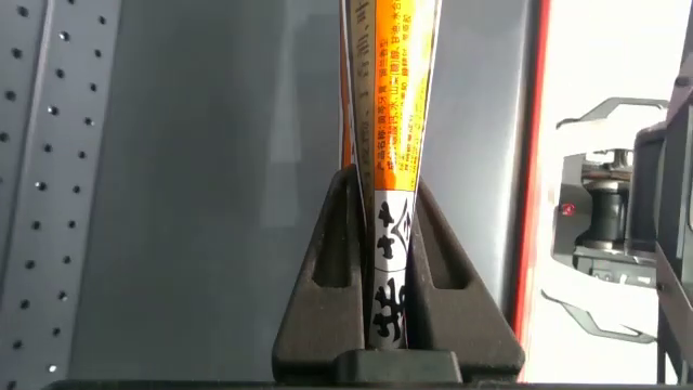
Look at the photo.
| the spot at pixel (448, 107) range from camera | 21.4 centimetres. |
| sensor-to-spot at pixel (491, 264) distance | 21.2 centimetres. |
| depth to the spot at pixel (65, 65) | 23.1 centimetres. |
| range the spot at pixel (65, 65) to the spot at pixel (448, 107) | 25.1 centimetres. |
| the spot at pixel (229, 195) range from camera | 23.7 centimetres. |
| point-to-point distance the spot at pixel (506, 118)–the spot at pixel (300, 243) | 15.0 centimetres. |
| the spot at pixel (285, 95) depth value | 23.7 centimetres. |
